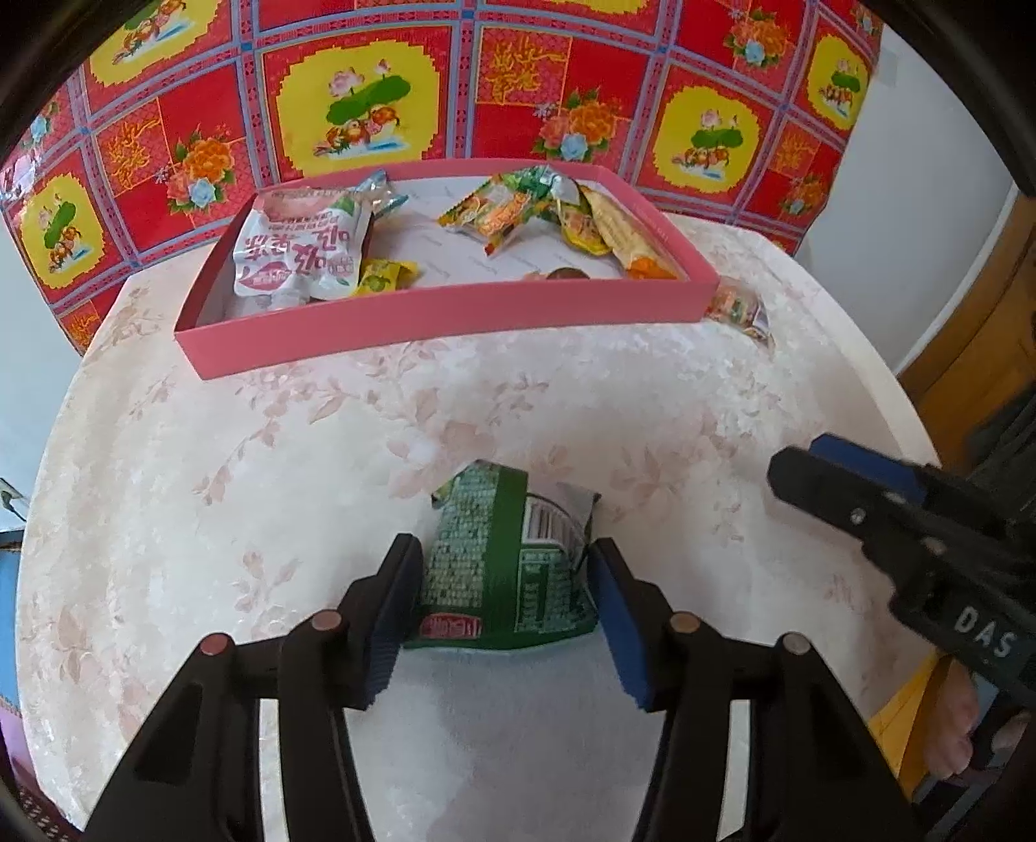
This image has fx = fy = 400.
Q1. For a two-finger grasp, how wide is the green snack packet in metres?
A1. 0.045 meters.

Q2. What distance is the round floral table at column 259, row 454 from the camera at in metres?
A2. 0.138 meters.

